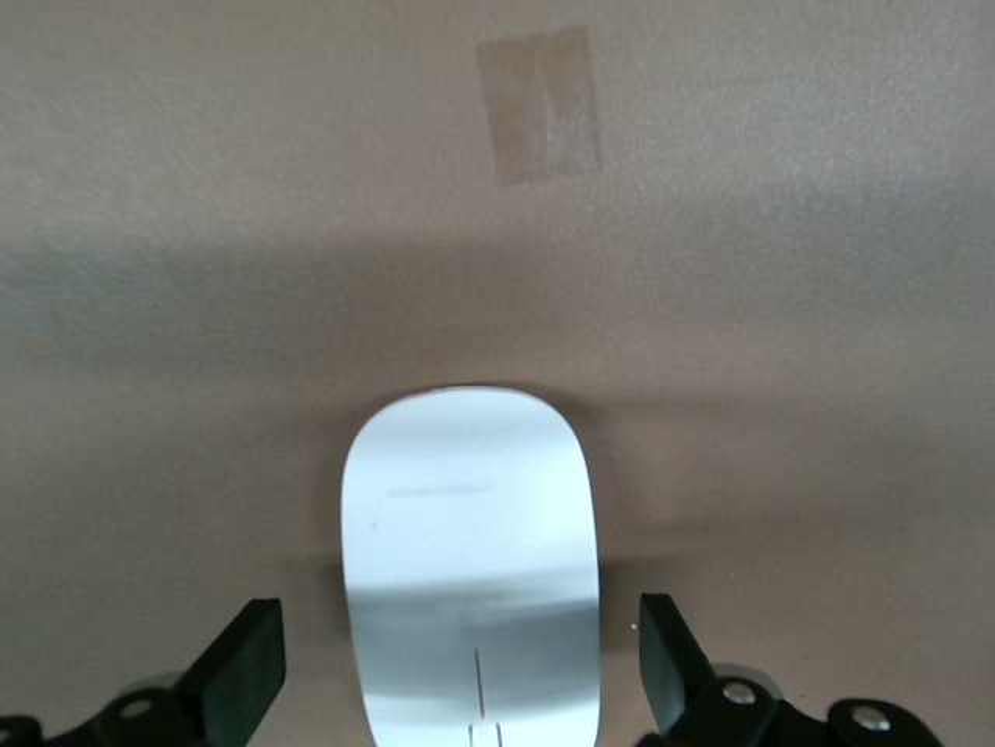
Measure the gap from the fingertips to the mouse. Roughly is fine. 34 mm
